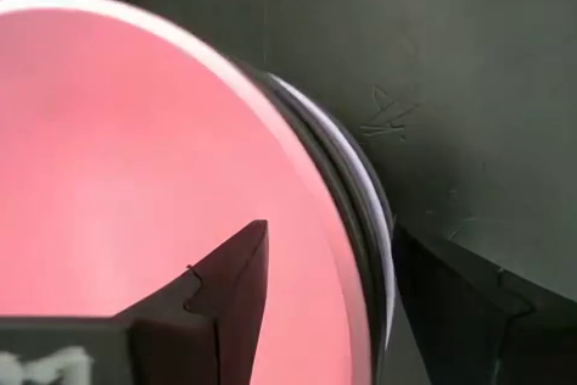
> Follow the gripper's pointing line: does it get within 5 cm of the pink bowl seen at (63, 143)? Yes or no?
no
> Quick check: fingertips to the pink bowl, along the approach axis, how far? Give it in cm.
about 4.0 cm
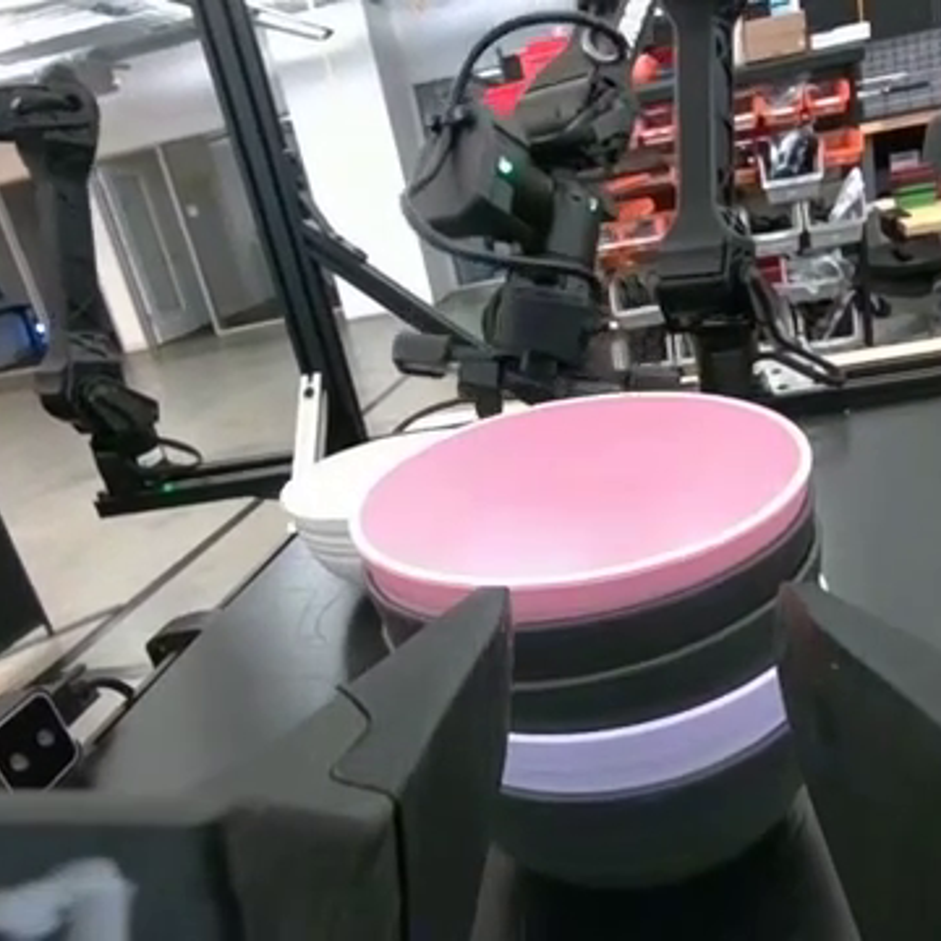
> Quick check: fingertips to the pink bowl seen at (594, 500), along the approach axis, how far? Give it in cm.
about 22.1 cm
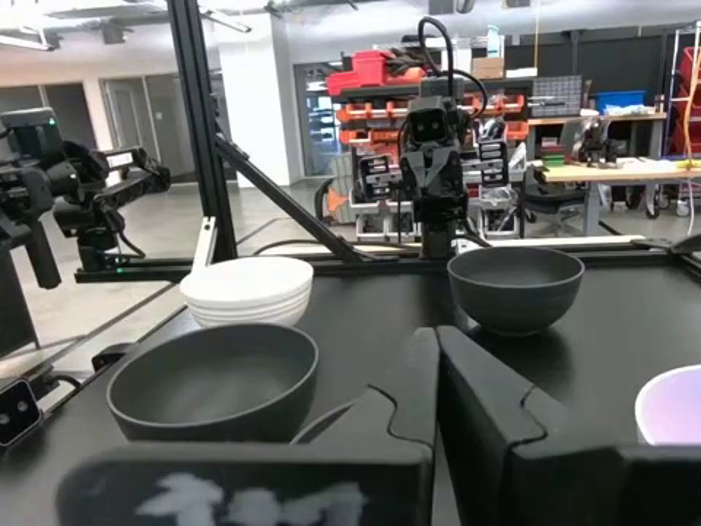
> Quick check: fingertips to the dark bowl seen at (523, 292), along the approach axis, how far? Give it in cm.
about 34.2 cm
